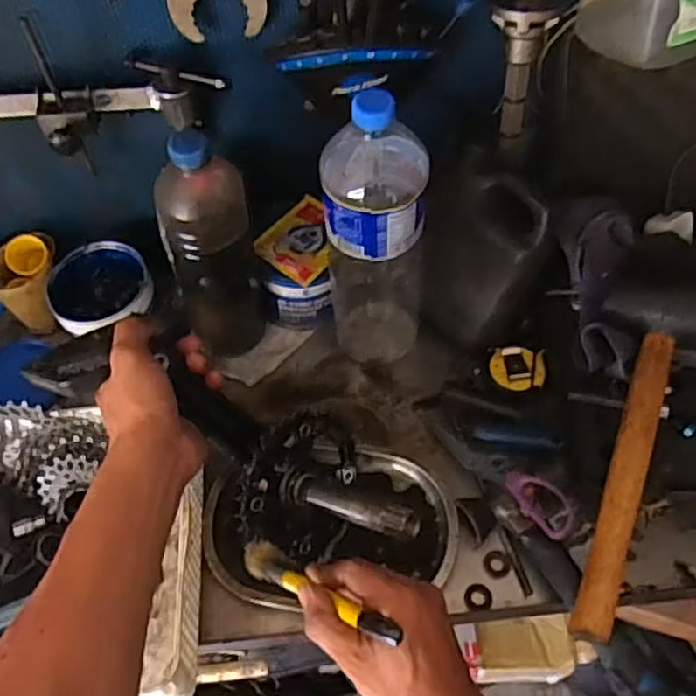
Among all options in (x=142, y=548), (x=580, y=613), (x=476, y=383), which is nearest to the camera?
(x=142, y=548)

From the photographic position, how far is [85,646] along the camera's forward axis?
334 millimetres

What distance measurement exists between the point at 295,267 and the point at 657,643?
767 millimetres

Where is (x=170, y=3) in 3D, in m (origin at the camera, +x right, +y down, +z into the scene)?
(-0.139, -0.270, 0.529)

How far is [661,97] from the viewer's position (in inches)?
25.52

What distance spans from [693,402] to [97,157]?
0.601 m

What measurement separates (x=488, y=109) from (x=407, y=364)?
264mm

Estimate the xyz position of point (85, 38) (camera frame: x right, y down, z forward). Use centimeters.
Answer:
(-21.5, -25.3, 55.4)

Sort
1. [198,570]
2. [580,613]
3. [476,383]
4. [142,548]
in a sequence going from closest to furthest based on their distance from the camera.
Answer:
[142,548] < [580,613] < [198,570] < [476,383]

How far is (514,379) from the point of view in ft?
2.209

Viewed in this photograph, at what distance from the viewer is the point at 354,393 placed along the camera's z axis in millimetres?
707

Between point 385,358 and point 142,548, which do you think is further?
point 385,358

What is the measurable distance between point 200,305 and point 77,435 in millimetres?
162

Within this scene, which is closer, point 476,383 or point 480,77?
point 480,77

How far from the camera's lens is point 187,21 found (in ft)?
1.782

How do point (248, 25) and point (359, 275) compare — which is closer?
point (248, 25)

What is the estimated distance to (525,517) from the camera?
57.5 cm

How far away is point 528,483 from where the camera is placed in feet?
1.926

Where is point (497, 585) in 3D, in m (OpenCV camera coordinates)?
(0.131, 0.208, 0.593)

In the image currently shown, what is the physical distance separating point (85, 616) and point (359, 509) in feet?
0.755

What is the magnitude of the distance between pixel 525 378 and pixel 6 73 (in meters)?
0.542

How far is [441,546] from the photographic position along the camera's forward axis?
597 mm

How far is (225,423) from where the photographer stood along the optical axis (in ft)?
1.784
